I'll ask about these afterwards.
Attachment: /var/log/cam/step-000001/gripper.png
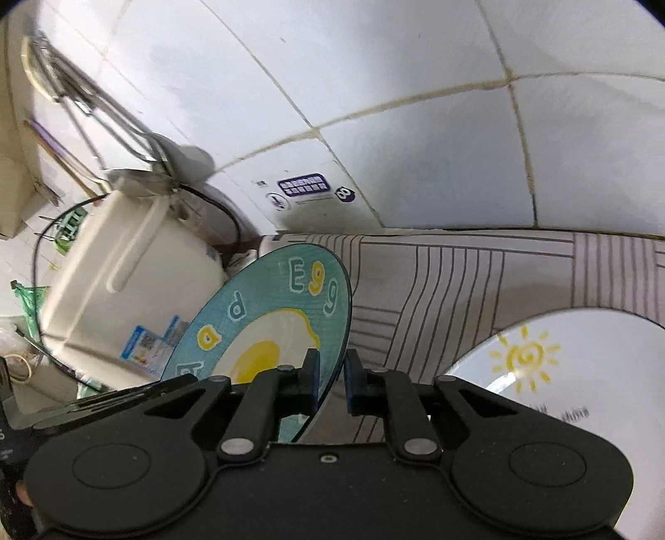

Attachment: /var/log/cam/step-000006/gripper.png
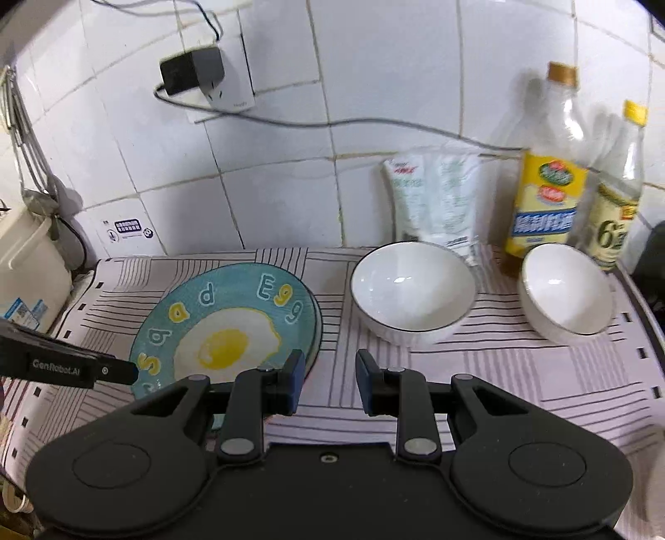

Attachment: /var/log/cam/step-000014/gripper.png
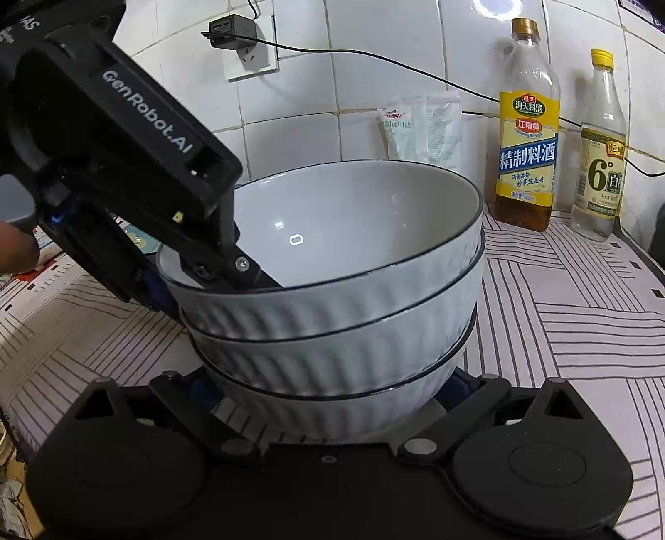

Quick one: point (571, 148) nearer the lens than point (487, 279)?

Nope.

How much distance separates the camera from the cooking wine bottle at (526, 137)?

10.3 inches.

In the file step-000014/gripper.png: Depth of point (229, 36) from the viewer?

10.9 inches.

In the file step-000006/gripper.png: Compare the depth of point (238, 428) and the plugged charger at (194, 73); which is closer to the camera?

Point (238, 428).

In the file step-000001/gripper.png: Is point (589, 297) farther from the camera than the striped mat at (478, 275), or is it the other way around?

The striped mat at (478, 275).

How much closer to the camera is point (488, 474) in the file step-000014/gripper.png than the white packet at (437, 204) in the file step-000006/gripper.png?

10.7 inches.

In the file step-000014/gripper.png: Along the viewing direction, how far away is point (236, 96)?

15.5 inches.

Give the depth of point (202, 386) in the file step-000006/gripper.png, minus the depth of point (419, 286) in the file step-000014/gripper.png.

0.8 inches.

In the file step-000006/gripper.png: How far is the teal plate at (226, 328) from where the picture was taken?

12.3 inches.

